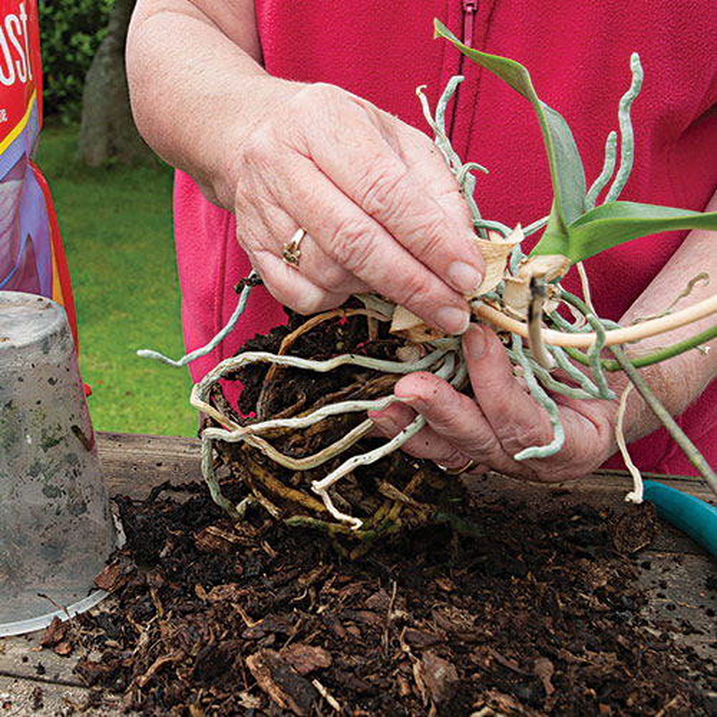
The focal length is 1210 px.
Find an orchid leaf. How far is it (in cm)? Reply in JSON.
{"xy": [548, 128], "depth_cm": 61.5}
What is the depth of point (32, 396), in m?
0.68
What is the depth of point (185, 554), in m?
0.74
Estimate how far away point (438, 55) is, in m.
0.84
